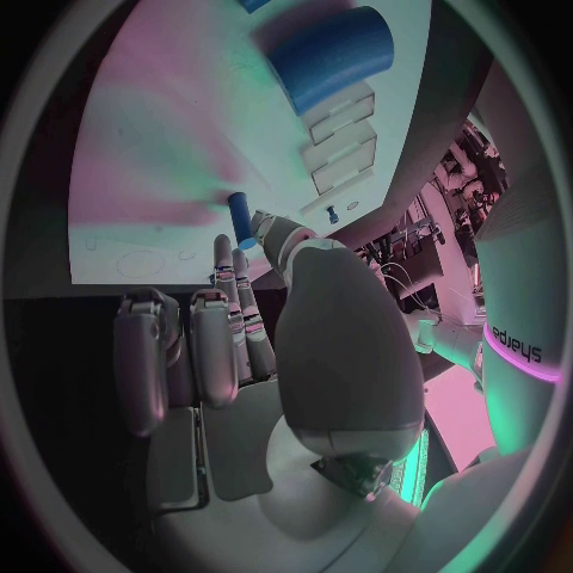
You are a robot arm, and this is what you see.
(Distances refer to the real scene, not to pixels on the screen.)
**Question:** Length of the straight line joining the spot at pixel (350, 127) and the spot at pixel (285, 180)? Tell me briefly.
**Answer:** Roughly 7.4cm.

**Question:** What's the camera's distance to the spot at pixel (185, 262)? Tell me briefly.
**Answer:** Maybe 20.1cm.

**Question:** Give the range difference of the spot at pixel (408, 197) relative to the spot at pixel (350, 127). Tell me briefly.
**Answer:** Roughly 22.8cm.

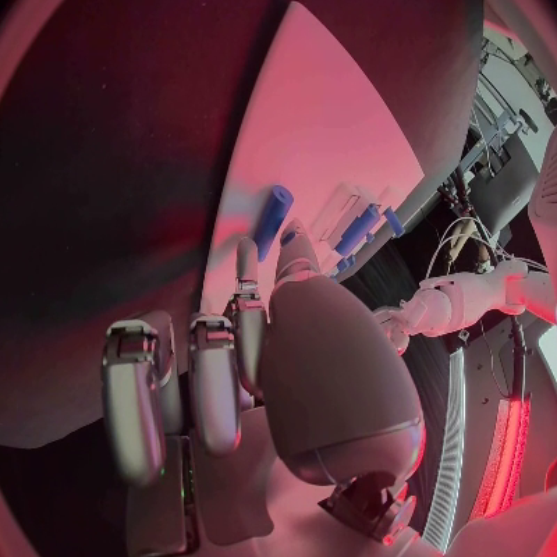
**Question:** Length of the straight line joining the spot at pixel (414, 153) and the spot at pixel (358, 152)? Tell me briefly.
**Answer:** Roughly 14.0cm.

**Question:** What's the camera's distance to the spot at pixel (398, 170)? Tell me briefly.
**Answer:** Maybe 19.8cm.

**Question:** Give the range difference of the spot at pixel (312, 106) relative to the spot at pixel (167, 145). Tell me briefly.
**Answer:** Roughly 2.1cm.

